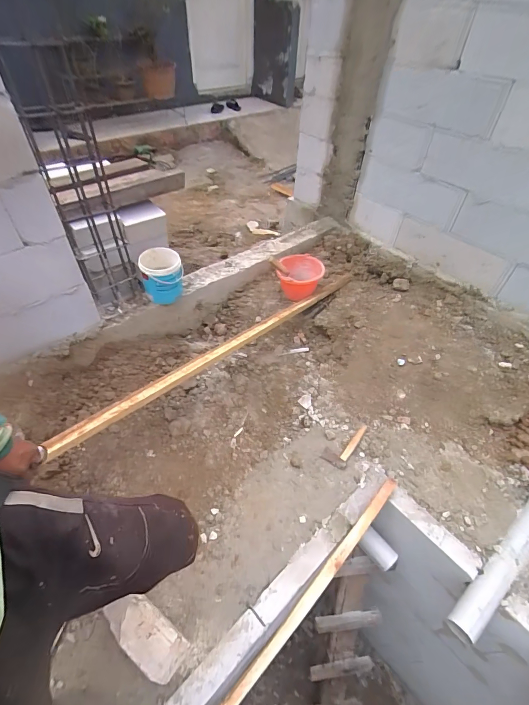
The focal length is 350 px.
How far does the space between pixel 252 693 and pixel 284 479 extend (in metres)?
1.476

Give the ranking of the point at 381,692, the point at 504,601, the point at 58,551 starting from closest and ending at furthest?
the point at 58,551
the point at 504,601
the point at 381,692

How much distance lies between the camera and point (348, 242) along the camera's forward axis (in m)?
2.007

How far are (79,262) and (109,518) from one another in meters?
0.994

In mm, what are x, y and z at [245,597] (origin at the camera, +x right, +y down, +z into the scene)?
(-58, 744, 1056)

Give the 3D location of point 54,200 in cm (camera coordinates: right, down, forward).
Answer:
(-68.3, -49.7, 113.4)

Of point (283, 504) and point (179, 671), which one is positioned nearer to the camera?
point (179, 671)

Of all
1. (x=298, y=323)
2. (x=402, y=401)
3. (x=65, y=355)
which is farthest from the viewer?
(x=298, y=323)

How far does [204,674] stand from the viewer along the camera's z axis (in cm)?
92.7

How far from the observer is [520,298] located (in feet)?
5.324

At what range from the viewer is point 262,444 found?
1365 mm

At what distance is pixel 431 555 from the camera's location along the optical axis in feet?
3.985

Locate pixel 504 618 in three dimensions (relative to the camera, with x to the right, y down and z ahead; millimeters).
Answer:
(759, 840, 1098)

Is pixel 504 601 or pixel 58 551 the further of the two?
pixel 504 601

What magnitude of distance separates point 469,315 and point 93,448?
173.5 centimetres

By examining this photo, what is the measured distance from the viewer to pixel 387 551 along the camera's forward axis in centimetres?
125.8

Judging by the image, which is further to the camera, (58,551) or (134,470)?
(134,470)

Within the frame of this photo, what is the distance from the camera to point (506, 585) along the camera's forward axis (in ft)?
3.608

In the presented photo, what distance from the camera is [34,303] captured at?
1.189 metres

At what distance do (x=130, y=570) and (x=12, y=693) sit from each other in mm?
169

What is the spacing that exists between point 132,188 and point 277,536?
1451mm

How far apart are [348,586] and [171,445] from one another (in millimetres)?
920

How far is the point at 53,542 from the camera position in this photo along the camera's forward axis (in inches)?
17.94
